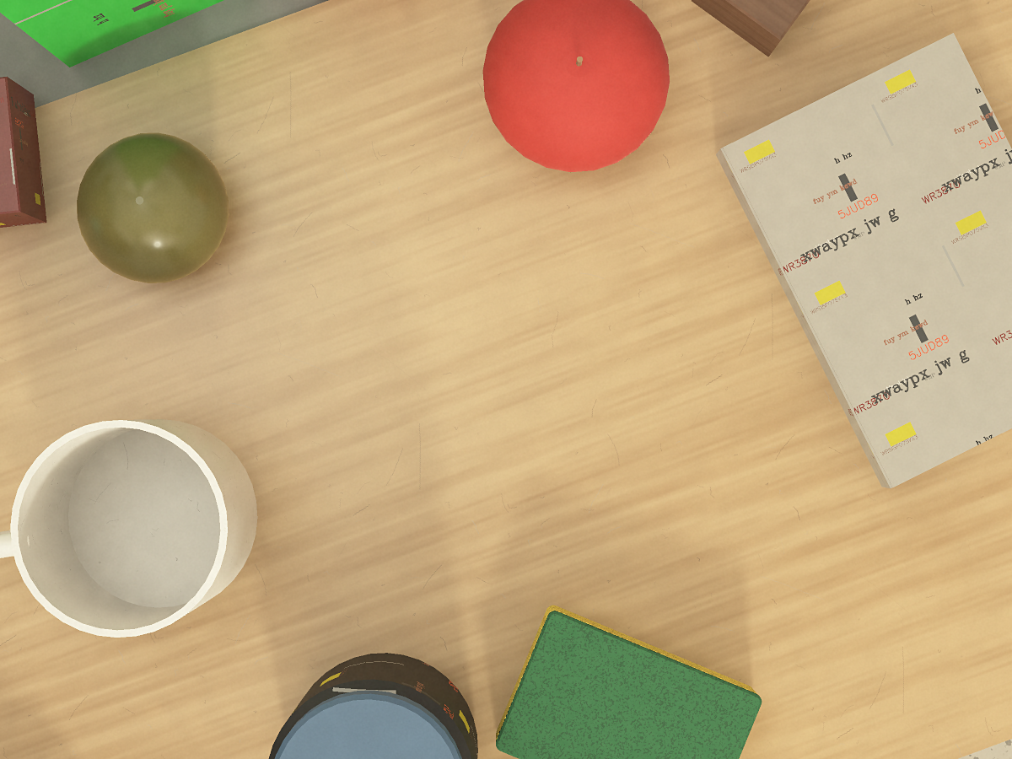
[request] The book @ 895,252 is how far from the camera, in inches?
[reply] From the lens, the book @ 895,252 is about 36.3 inches away.
[request] What's the distance from my viewpoint to the ball @ 153,207, in inches?
[reply] The distance between the lens and the ball @ 153,207 is 34.5 inches.
[request] Work out how far the book @ 895,252 is from the sponge @ 619,699. (in inches)
[reply] The estimated distance from the sponge @ 619,699 to the book @ 895,252 is 9.3 inches.
[request] please estimate depth for point 156,489
(in inches)
[reply] The photo places point 156,489 at a depth of 36.9 inches.
[request] How far do you reckon the ball @ 153,207 is from point 50,5, in inches?
[reply] The real-world distance between the ball @ 153,207 and point 50,5 is approximately 3.8 inches.
[request] Estimate how far from the lens the sponge @ 619,699 is. (in inches)
[reply] The sponge @ 619,699 appears at a camera distance of 35.7 inches.
[request] How far is point 955,133 from point 34,449, in inches?
[reply] As the crow flies, point 955,133 to point 34,449 is 17.5 inches.
